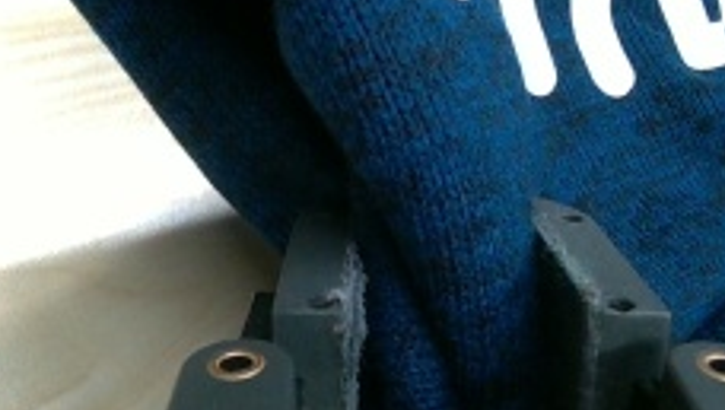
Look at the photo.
What is the distance between the camera and the spot at pixel <596, 192>?
0.156 metres
Report the depth value at the spot at pixel <265, 46>.
0.098 metres
How far does the spot at pixel <453, 357> lie from the point of view of this shot?
0.088 metres
Tell me the distance from the camera to the spot at pixel <341, 109>.
0.082 metres
Work out how far the spot at pixel <678, 160> is from the camera's viewpoint.
0.168 metres
farther from camera: the spot at pixel <545, 309> or the spot at pixel <192, 322>?
the spot at pixel <192, 322>
I'm wondering how far the spot at pixel <678, 160> is from the spot at pixel <265, 46>.
0.116 metres
